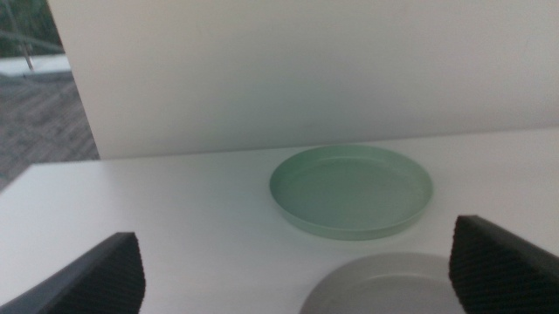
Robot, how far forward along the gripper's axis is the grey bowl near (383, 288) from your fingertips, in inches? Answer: 7.1 in
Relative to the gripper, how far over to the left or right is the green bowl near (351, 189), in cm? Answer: right 8.5 cm
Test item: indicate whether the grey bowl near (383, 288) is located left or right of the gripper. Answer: right
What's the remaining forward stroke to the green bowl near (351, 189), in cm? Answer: 33.9 cm
